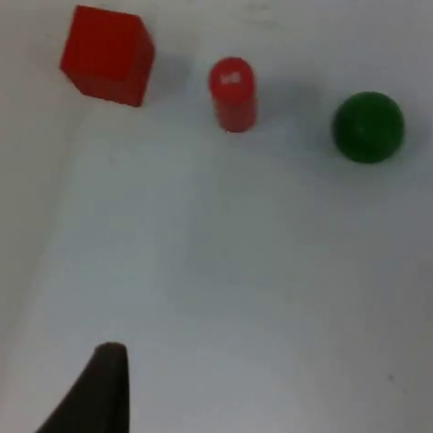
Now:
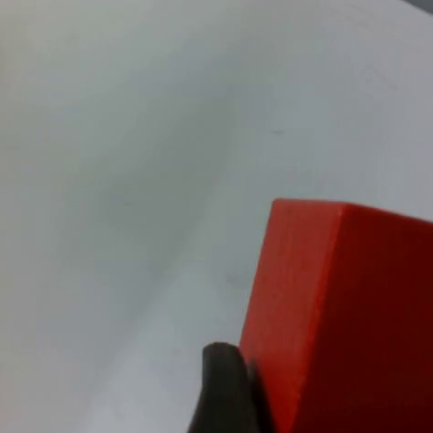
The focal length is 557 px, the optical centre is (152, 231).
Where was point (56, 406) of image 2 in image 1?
[21, 207]
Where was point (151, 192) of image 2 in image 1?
[61, 16]
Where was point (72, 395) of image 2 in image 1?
[33, 195]
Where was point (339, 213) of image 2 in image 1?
moved
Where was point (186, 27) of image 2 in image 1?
out of view
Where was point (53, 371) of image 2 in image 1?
[13, 181]
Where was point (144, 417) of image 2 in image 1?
[95, 196]
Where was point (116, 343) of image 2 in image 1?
[59, 144]
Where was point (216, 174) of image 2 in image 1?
out of view
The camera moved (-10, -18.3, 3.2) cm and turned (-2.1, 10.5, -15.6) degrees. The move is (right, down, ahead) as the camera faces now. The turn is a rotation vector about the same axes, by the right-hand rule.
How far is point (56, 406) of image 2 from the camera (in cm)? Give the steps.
Same point in image 1: (21, 207)
Lens distortion: small
With the camera's turn undone = (21, 207) rotated by (2.1, -10.5, 15.6) degrees = (-77, 134)
Disparity in y = 134 - 406 = -272 px
Pixels from centre = 134 - 231 = -97 px
Depth = (focal length × move down - pixels from centre × move ahead) / disparity = (557 × (-18.3) - (-97) × 3.2) / (-272) = (-10193.1 - (-310.4)) / (-272) = -9882.7 / (-272) = 36.3 cm
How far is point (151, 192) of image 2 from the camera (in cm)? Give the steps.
Same point in image 1: (61, 16)
Lens distortion: small
With the camera's turn undone = (61, 16) rotated by (2.1, -10.5, 15.6) degrees = (20, -48)
Disparity in y = -48 - 192 = -240 px
Pixels from centre = -48 - 231 = -279 px
Depth = (focal length × move down - pixels from centre × move ahead) / disparity = (557 × (-18.3) - (-279) × 3.2) / (-240) = (-10193.1 - (-892.8)) / (-240) = -9300.3 / (-240) = 38.8 cm
